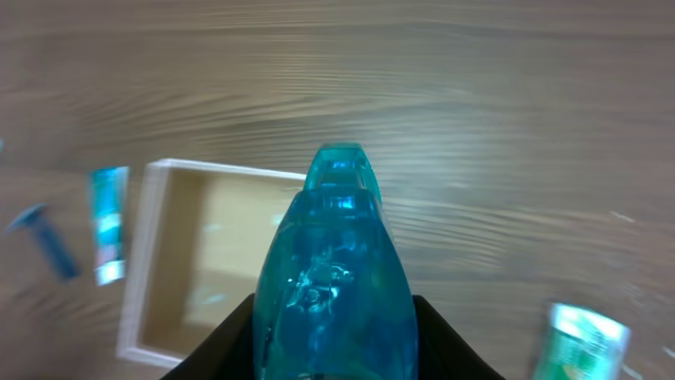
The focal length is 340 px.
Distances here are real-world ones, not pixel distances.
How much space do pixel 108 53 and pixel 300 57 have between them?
0.925 ft

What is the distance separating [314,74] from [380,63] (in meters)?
0.082

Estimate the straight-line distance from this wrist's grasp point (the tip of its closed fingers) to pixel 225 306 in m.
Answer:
0.362

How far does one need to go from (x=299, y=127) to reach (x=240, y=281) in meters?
0.201

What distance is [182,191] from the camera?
0.373 metres

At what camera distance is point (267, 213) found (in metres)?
0.418

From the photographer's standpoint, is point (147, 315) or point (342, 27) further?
point (342, 27)

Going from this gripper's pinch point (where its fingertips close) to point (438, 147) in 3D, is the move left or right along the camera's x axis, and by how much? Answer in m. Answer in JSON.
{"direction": "right", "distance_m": 0.120}

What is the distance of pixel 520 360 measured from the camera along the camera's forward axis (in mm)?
360

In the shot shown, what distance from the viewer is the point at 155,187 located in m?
0.338

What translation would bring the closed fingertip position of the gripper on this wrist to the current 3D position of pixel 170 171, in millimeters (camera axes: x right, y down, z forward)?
(-166, -52, 250)

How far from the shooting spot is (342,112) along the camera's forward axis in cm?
41.9

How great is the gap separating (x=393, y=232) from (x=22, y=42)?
23.84 inches

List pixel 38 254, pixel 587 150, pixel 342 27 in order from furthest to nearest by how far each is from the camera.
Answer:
pixel 38 254
pixel 342 27
pixel 587 150

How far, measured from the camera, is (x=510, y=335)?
364mm

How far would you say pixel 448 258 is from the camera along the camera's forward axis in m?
0.382

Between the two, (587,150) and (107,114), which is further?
(107,114)

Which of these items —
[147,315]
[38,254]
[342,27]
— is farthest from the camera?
[38,254]

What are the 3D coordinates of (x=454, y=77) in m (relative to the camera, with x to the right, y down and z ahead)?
(0.141, -0.131, 0.402)

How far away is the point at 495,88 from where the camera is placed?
1.291ft

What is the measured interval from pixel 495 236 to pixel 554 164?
0.104 metres

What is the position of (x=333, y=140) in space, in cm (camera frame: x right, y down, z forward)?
(-0.1, -5.8, 41.6)

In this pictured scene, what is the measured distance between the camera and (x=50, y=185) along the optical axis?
472mm

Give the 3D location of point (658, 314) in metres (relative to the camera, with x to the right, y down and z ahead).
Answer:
(0.329, 0.127, 0.345)

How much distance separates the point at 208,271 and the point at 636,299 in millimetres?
473

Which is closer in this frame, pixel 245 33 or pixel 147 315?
pixel 147 315

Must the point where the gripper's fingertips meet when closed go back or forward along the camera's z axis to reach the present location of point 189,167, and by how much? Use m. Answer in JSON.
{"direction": "forward", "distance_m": 0.243}
